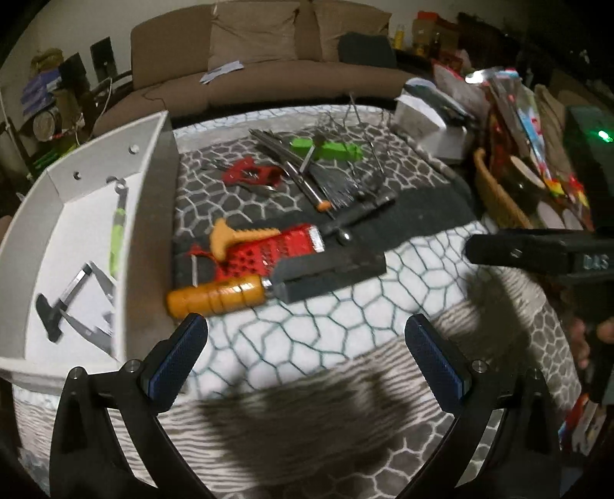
From the lens, the spot at pixel (350, 394) is about 17.4 cm away.
The range from the camera to the spot at pixel (149, 339) is 13.5 cm.
The image puts the spot at pixel (322, 183) at a depth of 31.6 cm.
The spot at pixel (231, 316) sits 21.6 cm from the camera.
